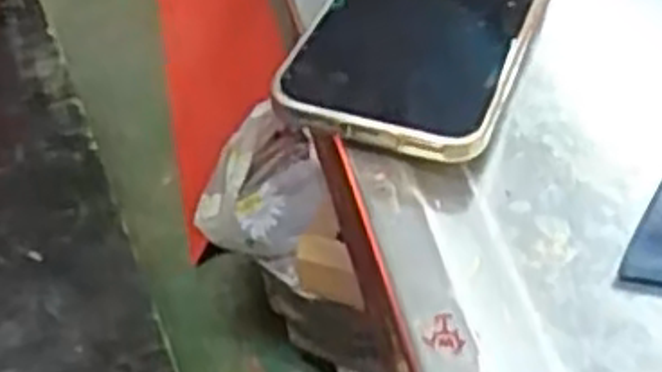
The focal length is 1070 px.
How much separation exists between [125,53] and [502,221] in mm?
1172

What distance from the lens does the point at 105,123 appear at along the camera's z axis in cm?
140.9

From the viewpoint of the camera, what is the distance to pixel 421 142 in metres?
0.34

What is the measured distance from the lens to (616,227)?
0.34 meters

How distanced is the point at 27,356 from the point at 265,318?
16.91 inches

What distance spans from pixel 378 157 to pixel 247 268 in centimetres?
82.7

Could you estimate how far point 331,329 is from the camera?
1.00 m

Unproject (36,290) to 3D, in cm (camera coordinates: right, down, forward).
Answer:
(-20.9, 7.4, 77.7)

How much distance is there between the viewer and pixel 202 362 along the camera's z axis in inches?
44.19

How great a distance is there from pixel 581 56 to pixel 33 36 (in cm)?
67.6

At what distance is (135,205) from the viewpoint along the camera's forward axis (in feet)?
4.18

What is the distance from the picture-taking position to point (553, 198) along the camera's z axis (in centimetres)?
34.8

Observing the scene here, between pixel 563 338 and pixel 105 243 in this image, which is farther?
pixel 105 243

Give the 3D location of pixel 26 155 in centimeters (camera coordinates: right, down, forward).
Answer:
(-24.6, -2.5, 87.7)

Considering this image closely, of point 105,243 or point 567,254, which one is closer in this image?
point 567,254

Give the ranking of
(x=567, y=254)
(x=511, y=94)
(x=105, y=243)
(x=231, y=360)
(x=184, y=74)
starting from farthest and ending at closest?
(x=184, y=74)
(x=231, y=360)
(x=105, y=243)
(x=511, y=94)
(x=567, y=254)

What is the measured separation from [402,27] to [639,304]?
137mm

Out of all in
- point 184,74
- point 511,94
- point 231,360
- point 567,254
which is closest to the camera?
point 567,254

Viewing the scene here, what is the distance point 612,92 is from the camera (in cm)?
38.6

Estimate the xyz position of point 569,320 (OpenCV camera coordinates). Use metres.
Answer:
(0.070, 0.040, 0.313)

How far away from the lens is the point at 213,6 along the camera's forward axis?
4.382 feet

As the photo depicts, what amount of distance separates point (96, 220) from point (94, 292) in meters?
0.06

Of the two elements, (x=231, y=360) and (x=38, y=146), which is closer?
(x=38, y=146)
